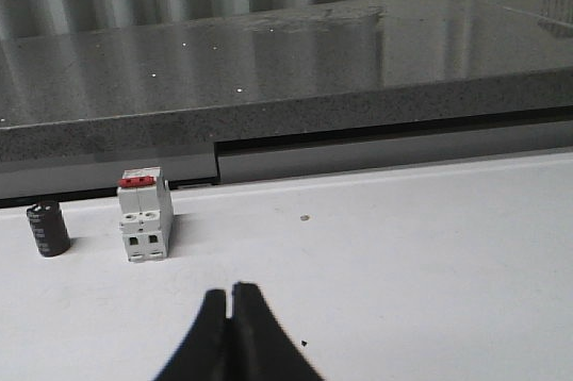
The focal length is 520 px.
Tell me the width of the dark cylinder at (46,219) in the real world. 2.9 cm.
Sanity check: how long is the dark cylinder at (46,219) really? 5.2 cm.
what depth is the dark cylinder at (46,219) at 48.0 cm.
